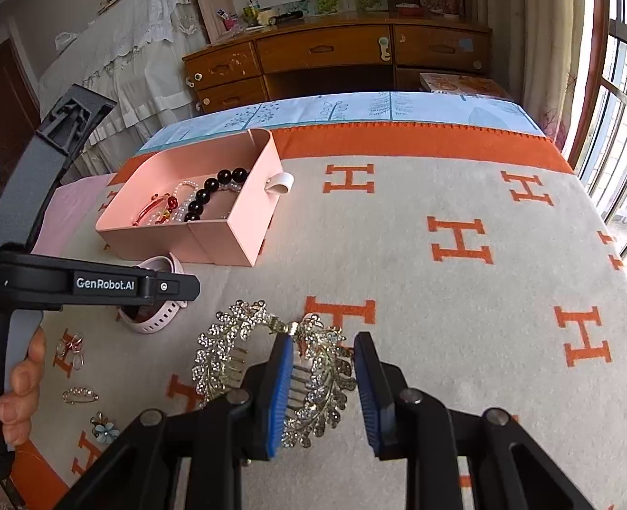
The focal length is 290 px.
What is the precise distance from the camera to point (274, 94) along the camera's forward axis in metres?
1.055

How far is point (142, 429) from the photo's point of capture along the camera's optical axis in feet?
0.193

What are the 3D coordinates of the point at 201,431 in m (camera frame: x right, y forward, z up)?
(-0.030, 0.062, -0.046)

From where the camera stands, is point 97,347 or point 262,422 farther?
point 97,347

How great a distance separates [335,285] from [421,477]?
0.149m

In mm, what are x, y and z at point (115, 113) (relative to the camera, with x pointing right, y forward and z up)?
(-989, 1070, 707)

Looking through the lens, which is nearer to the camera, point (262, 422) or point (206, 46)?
point (262, 422)

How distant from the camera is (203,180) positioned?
30.9 centimetres

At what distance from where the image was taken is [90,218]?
34.1 cm

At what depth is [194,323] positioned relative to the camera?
19.4cm

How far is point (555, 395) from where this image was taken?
111 millimetres

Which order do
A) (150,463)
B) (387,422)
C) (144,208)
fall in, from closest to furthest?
(150,463), (387,422), (144,208)

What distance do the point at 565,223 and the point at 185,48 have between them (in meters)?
1.495

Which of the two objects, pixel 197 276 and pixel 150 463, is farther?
pixel 197 276

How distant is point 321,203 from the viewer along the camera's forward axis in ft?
0.809

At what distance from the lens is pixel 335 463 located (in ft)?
0.403

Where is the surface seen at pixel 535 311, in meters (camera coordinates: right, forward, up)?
(0.145, 0.148, -0.036)

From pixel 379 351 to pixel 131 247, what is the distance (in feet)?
0.757

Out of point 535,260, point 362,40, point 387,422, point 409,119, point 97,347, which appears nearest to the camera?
point 387,422

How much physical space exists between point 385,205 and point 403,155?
0.257ft

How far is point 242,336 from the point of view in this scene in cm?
13.3

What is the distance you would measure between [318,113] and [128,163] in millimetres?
340

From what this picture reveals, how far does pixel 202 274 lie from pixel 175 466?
0.175 metres
